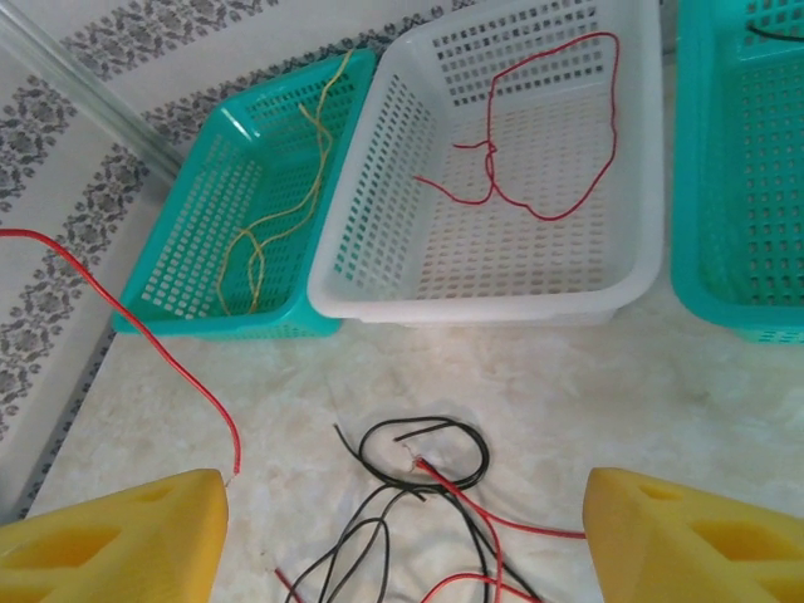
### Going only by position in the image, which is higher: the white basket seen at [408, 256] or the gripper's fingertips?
the white basket seen at [408, 256]

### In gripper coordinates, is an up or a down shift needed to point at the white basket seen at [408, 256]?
down

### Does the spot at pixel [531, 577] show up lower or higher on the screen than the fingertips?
lower

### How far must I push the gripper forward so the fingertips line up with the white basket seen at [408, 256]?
401 millimetres

